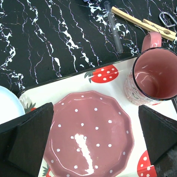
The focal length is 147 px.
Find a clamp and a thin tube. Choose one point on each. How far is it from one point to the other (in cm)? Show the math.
Clamp: at (143, 23), depth ≈ 36.4 cm
Thin tube: at (113, 32), depth ≈ 37.6 cm
Gap across the image ≈ 7.4 cm
Depth gap = 37.6 − 36.4 = 1.2 cm
Distance = √(gap across the image² + depth gap²) = √(7.4² + 1.2²) = 7.5 cm
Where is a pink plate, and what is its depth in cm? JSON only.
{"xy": [90, 128], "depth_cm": 32.0}
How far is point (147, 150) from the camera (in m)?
0.123
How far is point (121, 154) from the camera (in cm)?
30.6
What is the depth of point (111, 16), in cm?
38.6
